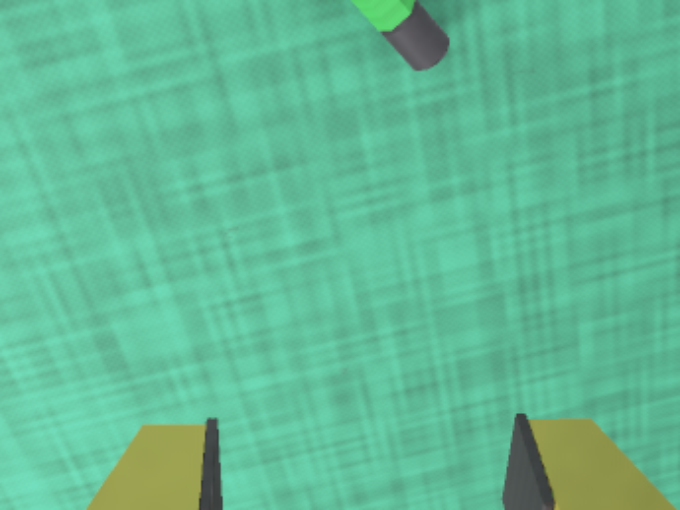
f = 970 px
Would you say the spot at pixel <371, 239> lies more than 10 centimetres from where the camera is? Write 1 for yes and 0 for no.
1
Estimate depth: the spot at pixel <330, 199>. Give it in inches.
9.2 inches.
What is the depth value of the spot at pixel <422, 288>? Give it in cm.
25.3 centimetres.
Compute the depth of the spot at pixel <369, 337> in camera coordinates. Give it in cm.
26.0 centimetres.
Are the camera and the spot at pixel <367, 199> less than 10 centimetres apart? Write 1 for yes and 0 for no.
0
